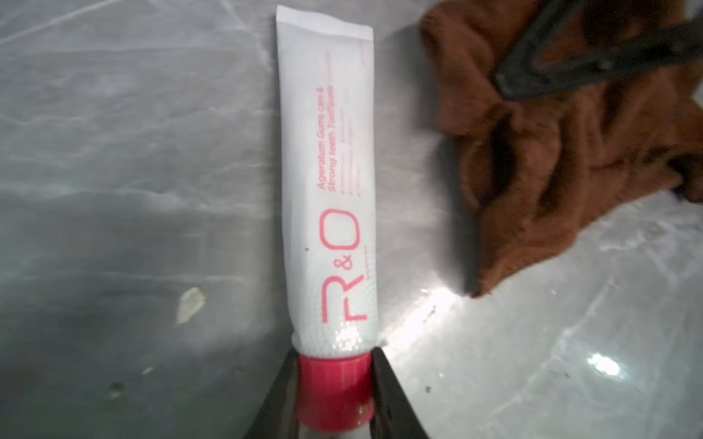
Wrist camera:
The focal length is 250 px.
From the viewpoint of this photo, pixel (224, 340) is 9.7 cm away.
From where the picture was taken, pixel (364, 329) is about 8.3 cm away.
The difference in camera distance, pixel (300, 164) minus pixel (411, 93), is -3.3 cm.
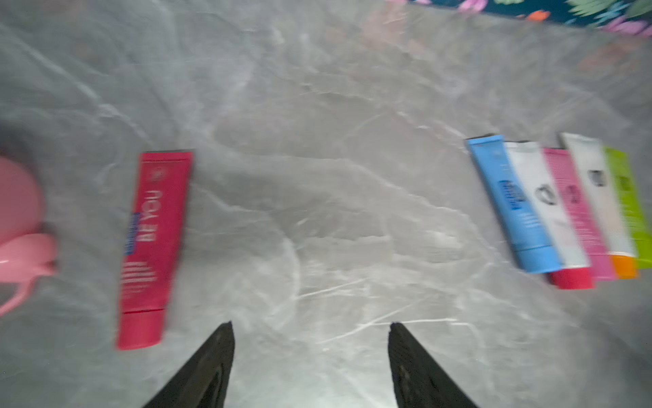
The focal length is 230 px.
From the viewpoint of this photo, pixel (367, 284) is 21.5 cm away.
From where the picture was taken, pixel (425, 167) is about 25.7 cm away.
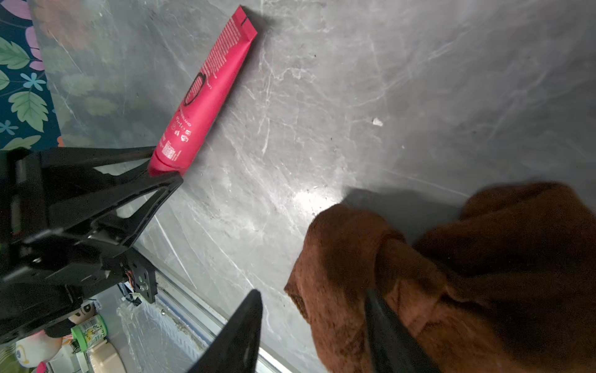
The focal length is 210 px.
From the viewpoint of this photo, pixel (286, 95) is 14.8 cm away.
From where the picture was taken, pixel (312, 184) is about 15.3 cm away.
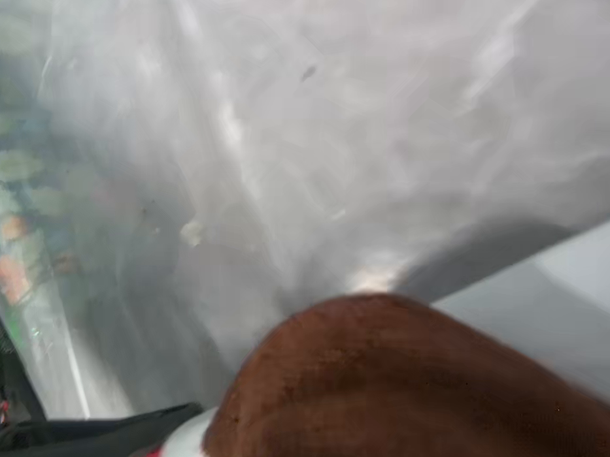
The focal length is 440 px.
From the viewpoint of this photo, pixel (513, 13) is 8.4 cm away.
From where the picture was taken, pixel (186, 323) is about 16.3 cm away.
